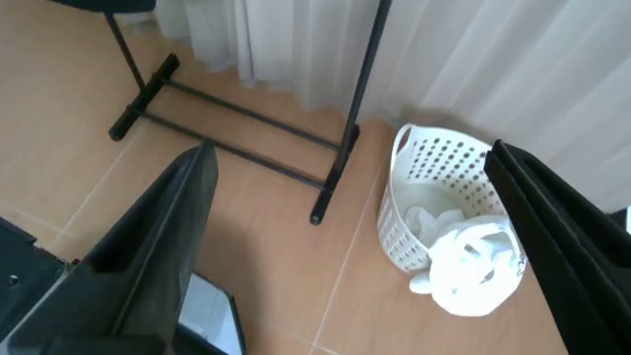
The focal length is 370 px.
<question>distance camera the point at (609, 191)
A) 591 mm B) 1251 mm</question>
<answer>B</answer>
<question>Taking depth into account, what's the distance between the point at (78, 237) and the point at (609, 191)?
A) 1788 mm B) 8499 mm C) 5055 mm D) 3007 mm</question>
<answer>A</answer>
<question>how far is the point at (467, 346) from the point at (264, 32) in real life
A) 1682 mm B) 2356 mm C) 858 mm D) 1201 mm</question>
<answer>D</answer>
